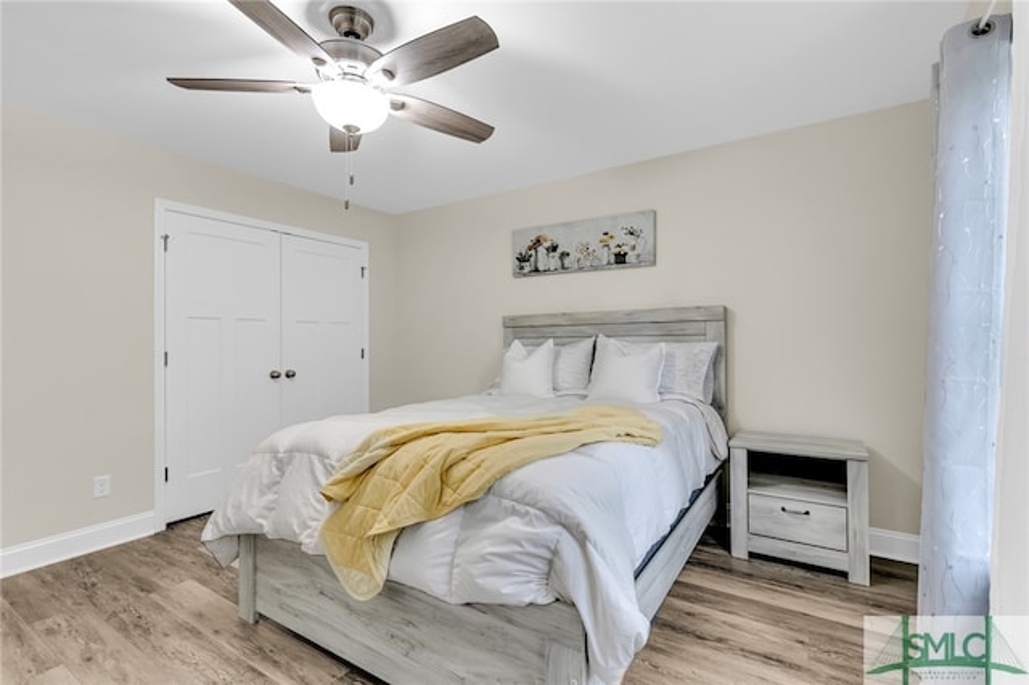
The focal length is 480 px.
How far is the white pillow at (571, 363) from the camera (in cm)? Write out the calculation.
Edges: (576, 340), (569, 395)
Physical size ≈ 36.7 cm
Size in pixels = √((576 − 569)² + (395 − 340)²) = 55 px
Distance = focal length × physical size / size in pixels = 480 × 36.7 / 55 = 320.3 cm
